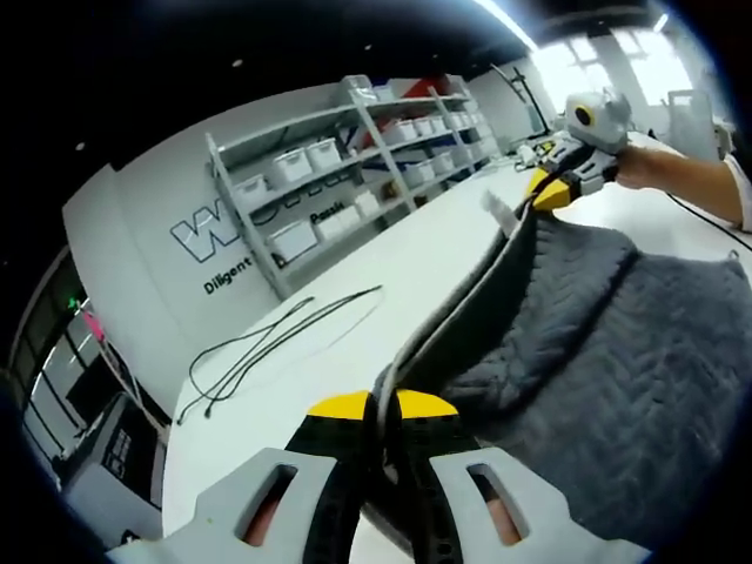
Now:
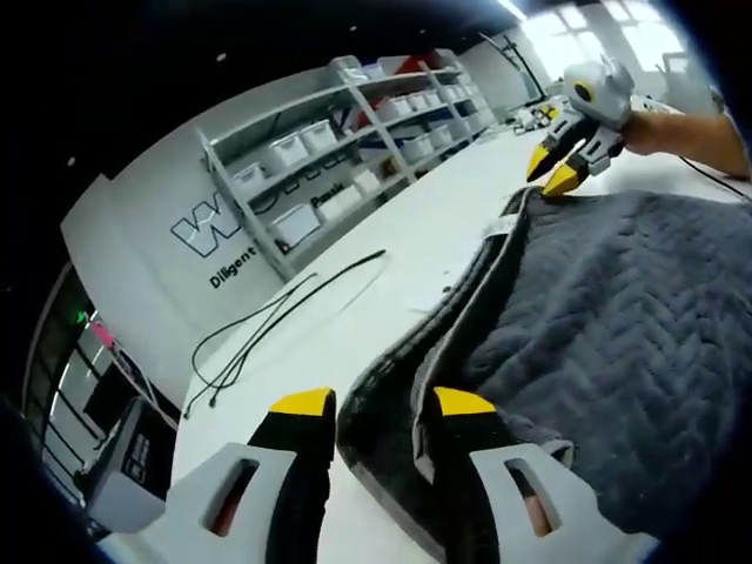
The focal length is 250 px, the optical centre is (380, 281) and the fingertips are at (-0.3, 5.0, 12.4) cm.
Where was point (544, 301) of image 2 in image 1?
[521, 337]
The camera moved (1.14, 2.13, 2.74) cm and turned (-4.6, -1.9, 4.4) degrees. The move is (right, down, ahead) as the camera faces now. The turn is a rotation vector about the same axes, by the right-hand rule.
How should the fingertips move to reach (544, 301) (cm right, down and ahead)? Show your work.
Same point in image 1: (521, 337)
Lens distortion: too large to triangulate
Depth ≈ 14.3 cm
Right of the camera ≈ 11.2 cm
Down from the camera ≈ 1.4 cm
From the fingertips = (right, down, depth) − fingertips = (11.2, 1.4, 14.3) − (-0.3, 5.0, 12.4) = (11.5, -3.6, 1.9) cm
Between the fingers? no
